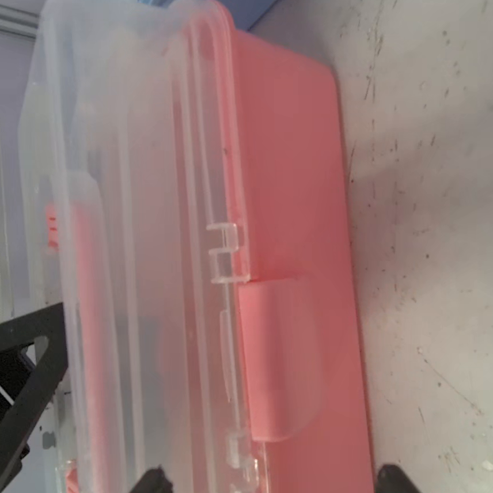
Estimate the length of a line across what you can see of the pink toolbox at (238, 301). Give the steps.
Real span: about 12.3 cm
Opposite edges: (66, 317), (353, 291)
Span in the image = sqrt((353 - 66)^2 + (317 - 291)^2) = 288 px
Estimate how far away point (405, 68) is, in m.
0.167
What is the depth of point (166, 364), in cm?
13.1
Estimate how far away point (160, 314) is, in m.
0.131
